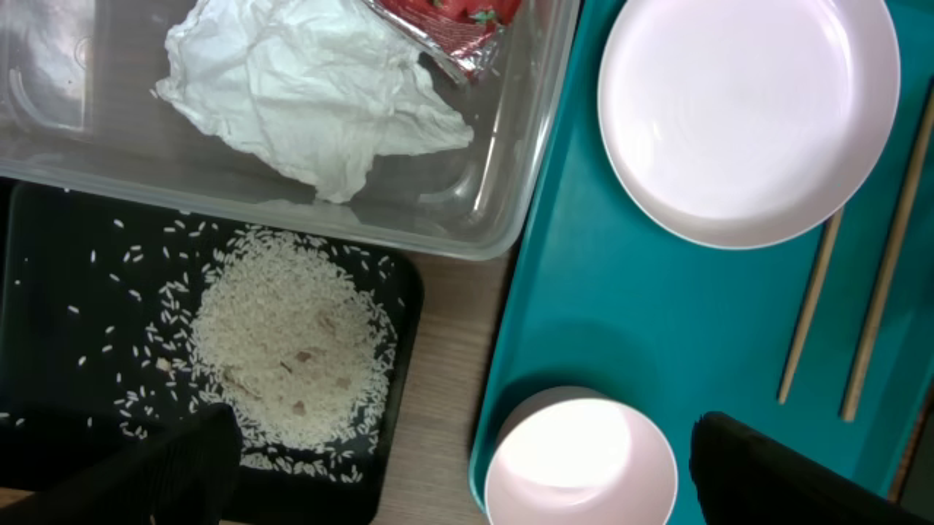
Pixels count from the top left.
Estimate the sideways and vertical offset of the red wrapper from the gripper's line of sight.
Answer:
0.7 cm to the left; 7.5 cm up
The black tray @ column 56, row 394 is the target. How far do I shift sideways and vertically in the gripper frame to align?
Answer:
27.1 cm to the left; 14.0 cm down
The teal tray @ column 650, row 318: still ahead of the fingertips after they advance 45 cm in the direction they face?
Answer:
no
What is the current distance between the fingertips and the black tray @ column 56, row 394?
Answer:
34.8 cm
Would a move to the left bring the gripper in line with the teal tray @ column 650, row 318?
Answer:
no
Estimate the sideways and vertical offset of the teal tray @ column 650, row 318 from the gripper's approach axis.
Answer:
12.4 cm to the right; 10.4 cm down
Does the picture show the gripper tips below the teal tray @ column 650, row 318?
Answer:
yes
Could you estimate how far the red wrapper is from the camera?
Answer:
25.6 cm
